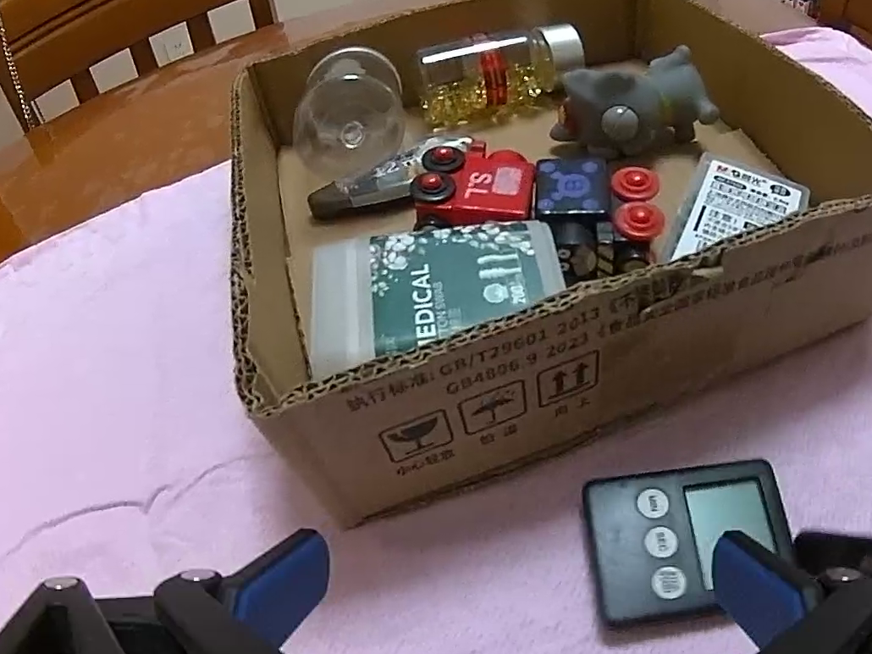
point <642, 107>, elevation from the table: 0.05 m.
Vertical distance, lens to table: 0.20 m.
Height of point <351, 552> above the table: 0.00 m.
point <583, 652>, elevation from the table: 0.00 m.
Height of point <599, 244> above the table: 0.04 m.
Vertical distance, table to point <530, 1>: 0.06 m.
